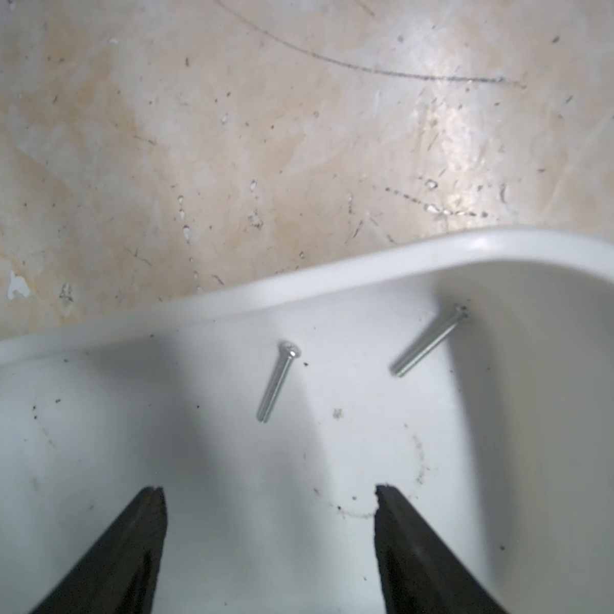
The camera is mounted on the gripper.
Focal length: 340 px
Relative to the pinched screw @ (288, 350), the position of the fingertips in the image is lower.
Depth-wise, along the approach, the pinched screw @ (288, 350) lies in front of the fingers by 5 cm.
